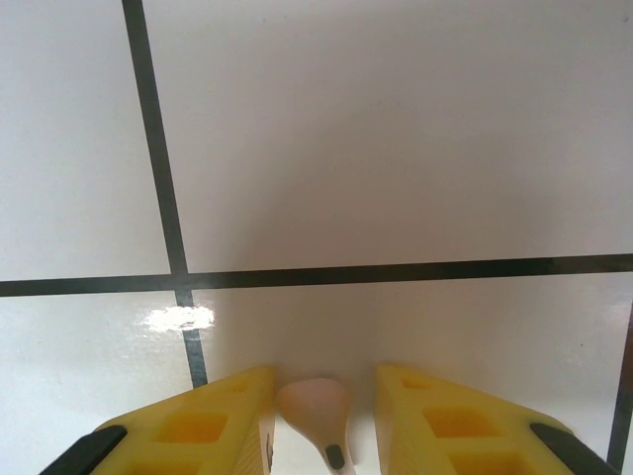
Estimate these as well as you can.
[INFO] the tan-peach earbud at x=316, y=411 distance from viewpoint: 88 millimetres
[INFO] depth of the spot at x=528, y=196: 77 millimetres
[INFO] the spot at x=103, y=173 distance from viewpoint: 82 millimetres
[INFO] straight-line distance the spot at x=112, y=38 to the spot at x=319, y=31: 40 millimetres
